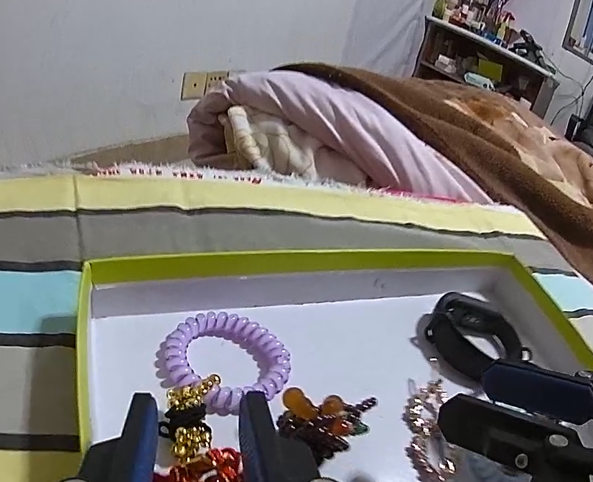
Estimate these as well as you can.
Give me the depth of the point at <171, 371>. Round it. 0.17 meters
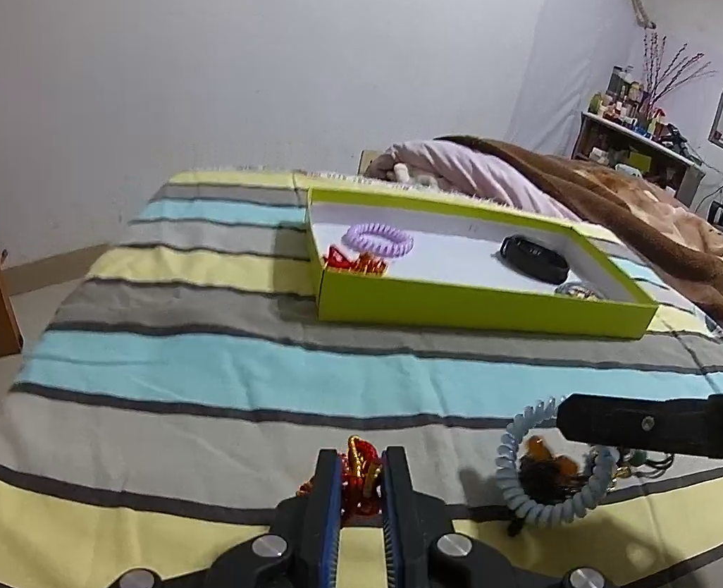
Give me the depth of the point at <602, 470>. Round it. 0.14 meters
